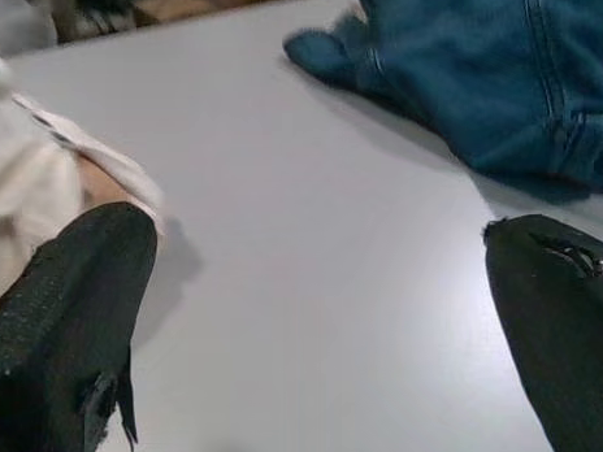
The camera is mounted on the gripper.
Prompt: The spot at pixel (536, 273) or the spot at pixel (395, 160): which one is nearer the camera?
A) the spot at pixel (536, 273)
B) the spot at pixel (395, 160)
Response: A

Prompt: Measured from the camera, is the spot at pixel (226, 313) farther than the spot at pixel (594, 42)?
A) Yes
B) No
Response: B

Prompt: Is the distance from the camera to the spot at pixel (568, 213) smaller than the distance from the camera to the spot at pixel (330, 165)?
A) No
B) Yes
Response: B

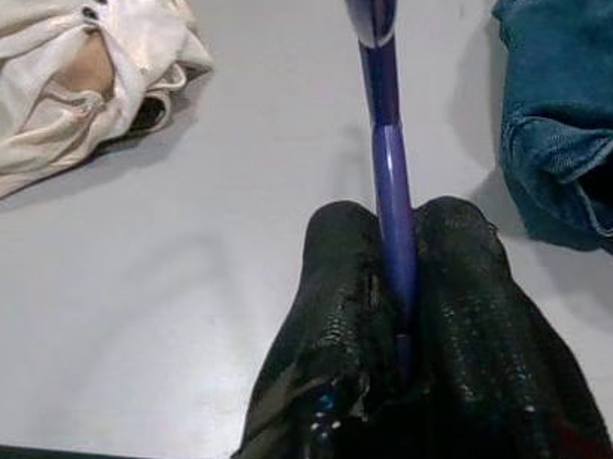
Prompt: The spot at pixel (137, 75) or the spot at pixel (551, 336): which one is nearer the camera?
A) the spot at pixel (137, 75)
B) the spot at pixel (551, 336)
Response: B

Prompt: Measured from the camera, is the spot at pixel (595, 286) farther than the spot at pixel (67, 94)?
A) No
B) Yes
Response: A

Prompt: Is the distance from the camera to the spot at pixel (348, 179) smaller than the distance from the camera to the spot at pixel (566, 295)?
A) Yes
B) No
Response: B

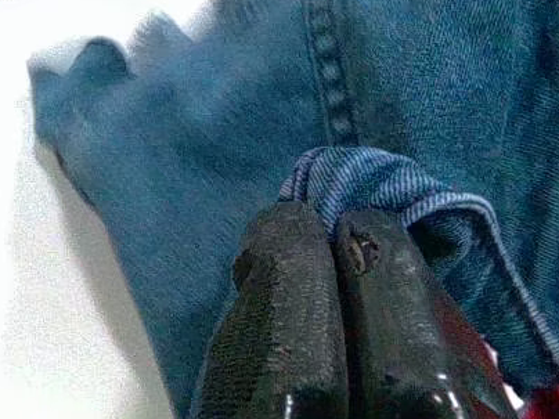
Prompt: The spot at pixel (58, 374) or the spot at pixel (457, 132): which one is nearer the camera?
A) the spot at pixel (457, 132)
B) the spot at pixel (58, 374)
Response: A

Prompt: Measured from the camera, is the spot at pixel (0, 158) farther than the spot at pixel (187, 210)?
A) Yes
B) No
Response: A

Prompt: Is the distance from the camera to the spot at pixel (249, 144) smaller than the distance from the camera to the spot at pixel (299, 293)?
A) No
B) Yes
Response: A

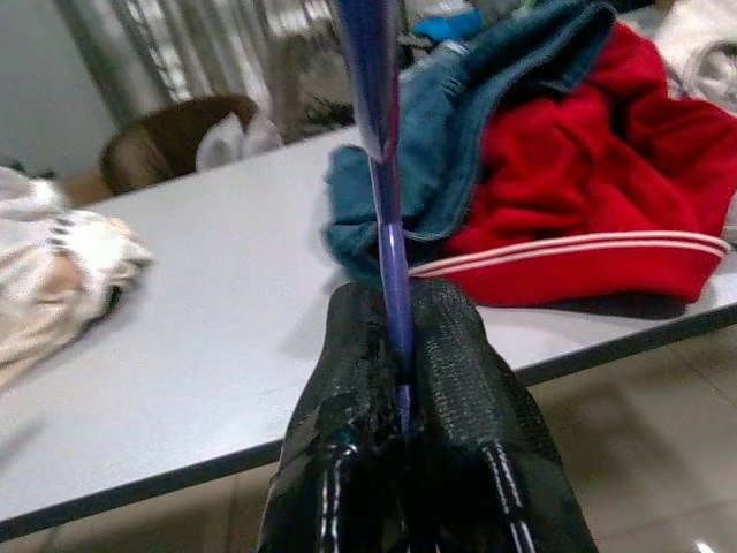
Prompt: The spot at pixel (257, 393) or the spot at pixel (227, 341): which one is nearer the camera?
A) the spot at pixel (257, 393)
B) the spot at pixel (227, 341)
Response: A

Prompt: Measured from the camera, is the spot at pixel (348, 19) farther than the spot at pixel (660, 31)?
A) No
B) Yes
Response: A

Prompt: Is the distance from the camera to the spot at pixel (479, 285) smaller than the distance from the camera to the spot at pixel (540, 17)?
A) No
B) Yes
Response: B

